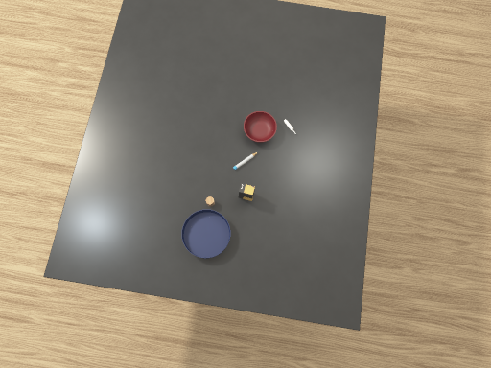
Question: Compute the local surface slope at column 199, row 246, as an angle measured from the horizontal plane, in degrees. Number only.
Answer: 0

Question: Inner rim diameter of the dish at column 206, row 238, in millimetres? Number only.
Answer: 130

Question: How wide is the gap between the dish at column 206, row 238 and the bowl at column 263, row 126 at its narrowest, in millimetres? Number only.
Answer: 232

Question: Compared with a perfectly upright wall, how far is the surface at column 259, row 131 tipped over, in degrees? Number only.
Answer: 89

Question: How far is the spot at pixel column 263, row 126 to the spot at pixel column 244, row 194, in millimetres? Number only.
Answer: 238

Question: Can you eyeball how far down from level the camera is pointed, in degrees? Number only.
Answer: 74

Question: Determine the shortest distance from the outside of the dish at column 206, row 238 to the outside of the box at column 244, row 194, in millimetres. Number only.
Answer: 71

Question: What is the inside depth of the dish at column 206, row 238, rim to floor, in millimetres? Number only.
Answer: 22

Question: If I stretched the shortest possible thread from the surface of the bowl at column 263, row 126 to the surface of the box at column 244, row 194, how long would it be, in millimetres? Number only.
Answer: 142

